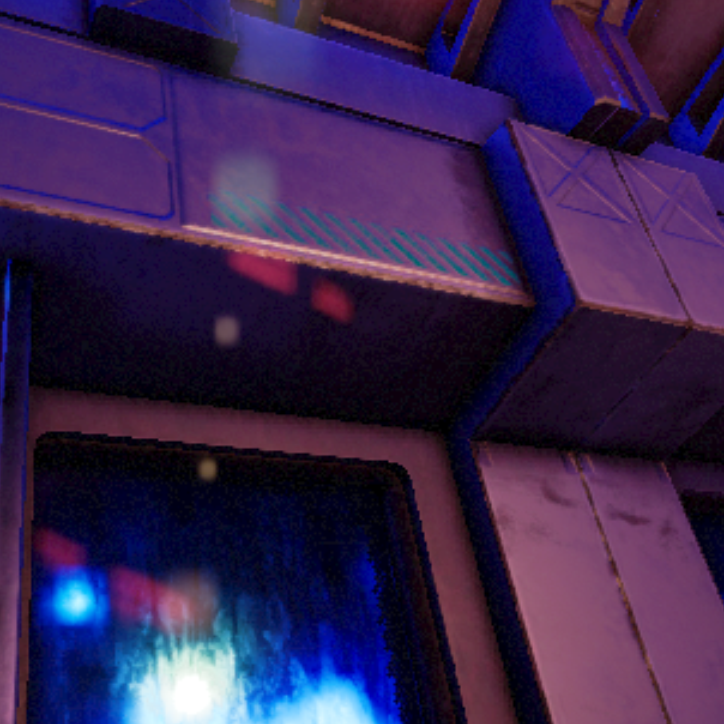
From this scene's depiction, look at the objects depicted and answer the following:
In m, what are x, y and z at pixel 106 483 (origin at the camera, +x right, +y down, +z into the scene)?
(-0.76, 0.36, 2.15)

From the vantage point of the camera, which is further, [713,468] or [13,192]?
[713,468]

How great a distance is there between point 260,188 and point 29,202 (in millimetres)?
647

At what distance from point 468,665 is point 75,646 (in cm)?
112

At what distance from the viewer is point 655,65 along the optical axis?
12.3 feet

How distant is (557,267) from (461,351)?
357 mm

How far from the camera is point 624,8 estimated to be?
3111 millimetres

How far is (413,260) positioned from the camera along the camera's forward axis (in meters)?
2.26

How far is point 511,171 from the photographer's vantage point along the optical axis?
2623 mm

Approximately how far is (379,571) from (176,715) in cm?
83

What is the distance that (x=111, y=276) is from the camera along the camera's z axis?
186 cm

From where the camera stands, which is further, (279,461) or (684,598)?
(684,598)

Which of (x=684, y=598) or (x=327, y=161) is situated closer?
(x=327, y=161)

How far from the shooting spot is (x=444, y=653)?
2278mm

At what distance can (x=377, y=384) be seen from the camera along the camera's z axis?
96.7 inches

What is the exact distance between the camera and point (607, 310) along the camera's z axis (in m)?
2.36

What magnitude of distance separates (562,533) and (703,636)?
56 centimetres

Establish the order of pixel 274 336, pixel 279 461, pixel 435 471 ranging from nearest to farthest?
pixel 274 336, pixel 279 461, pixel 435 471

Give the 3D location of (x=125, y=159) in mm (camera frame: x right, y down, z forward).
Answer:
(-606, -513, 1903)

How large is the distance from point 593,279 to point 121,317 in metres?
1.36

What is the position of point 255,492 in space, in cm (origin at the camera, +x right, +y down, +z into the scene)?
(-35, 42, 241)

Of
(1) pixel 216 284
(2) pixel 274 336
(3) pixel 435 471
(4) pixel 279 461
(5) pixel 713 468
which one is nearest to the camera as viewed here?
(1) pixel 216 284

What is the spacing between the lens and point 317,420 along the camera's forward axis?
8.10 feet
